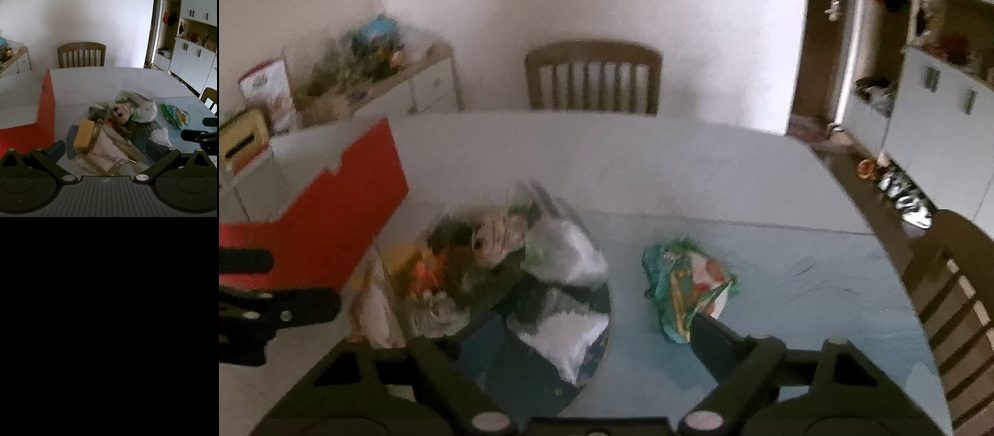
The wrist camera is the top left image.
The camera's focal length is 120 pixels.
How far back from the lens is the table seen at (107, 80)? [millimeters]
It's 495 mm away.
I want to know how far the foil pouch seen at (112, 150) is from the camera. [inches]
Depth: 7.7 in.
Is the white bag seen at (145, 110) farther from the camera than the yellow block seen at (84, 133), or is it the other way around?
The white bag, it's more distant.
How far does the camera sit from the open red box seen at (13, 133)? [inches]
5.7 in or so.
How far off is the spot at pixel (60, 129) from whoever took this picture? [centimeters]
I'd say 28.4 cm.
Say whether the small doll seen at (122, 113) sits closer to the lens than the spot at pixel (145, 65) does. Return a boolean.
true
